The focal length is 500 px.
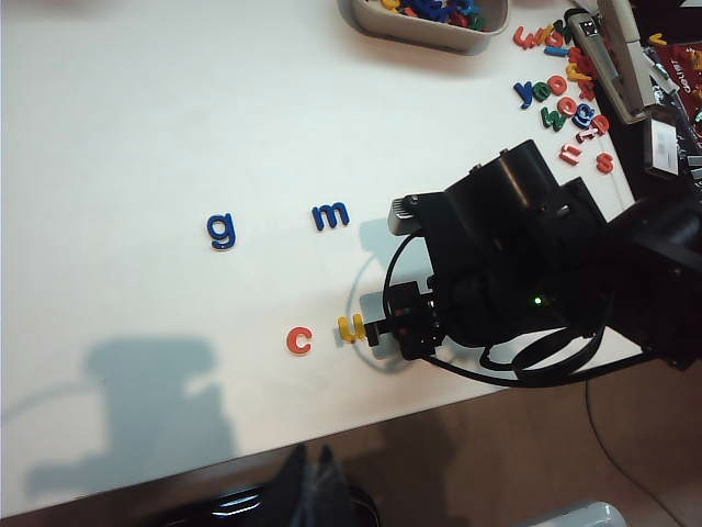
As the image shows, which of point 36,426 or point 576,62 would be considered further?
point 576,62

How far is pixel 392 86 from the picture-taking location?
1.811ft

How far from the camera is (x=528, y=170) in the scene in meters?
0.281

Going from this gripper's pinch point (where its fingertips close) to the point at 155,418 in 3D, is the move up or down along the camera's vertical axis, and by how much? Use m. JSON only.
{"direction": "down", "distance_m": 0.086}

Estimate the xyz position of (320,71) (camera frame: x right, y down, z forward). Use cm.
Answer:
(-4.2, -20.6, 53.2)

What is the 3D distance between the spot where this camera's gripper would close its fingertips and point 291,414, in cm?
35.2

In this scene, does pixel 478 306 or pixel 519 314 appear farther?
pixel 478 306

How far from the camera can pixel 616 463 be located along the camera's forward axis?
1.302 meters

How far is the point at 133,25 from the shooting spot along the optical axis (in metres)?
0.488

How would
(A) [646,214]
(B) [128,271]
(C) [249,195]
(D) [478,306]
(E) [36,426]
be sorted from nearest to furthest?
(A) [646,214] → (D) [478,306] → (E) [36,426] → (B) [128,271] → (C) [249,195]

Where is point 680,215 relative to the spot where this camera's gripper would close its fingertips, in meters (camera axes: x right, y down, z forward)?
(0.158, -0.061, 0.138)

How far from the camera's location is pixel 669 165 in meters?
0.610

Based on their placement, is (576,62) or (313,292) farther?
(576,62)

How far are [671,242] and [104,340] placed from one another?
39.9cm

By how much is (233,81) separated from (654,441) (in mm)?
1415

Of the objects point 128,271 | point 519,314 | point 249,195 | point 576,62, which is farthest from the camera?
point 576,62

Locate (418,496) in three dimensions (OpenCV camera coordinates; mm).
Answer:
(133, 532, 1148)

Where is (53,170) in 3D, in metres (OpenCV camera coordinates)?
(-0.266, -0.081, 0.433)

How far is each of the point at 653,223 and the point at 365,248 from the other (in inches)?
11.42

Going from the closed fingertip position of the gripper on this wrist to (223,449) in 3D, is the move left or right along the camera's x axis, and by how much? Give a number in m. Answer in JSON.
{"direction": "left", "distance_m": 0.103}

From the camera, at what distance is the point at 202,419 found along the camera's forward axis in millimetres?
411

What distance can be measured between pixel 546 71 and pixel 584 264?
1.499ft

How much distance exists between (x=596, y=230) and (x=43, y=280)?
412 millimetres

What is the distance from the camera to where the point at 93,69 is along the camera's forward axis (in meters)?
0.466

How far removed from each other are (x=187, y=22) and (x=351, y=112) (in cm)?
18.7

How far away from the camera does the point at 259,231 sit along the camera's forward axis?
467 millimetres

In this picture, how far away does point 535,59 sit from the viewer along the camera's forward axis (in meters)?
0.620
